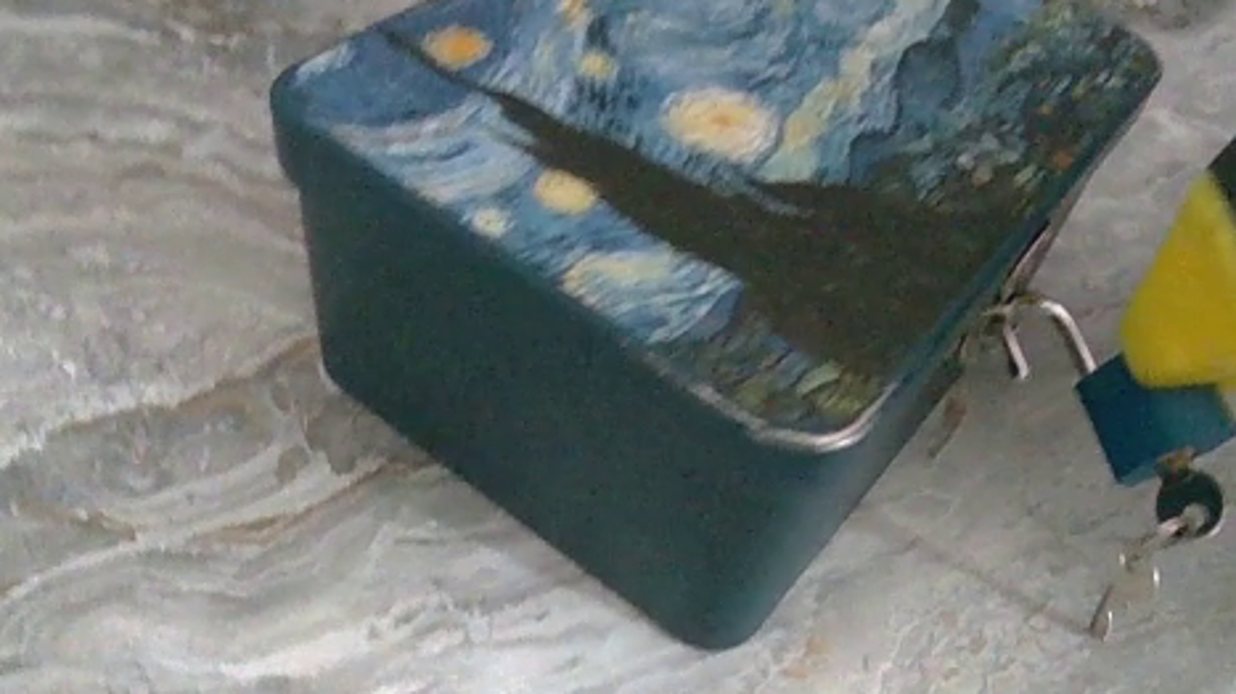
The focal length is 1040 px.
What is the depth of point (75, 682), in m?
0.193
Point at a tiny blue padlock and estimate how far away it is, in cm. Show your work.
Location: (1147, 425)
Endpoints: (1097, 436), (1197, 386)
Size in the image = sqrt((1197 - 1097)**2 + (436 - 386)**2) = 112 px
True size ~ 2.1 cm
Distance = focal length * true size / size in the image = 1040 * 2.1 / 112 = 19.5 cm
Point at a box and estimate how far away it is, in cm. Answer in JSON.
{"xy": [670, 199], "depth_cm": 18.0}
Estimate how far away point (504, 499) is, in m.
0.225
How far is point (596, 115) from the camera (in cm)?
19.1
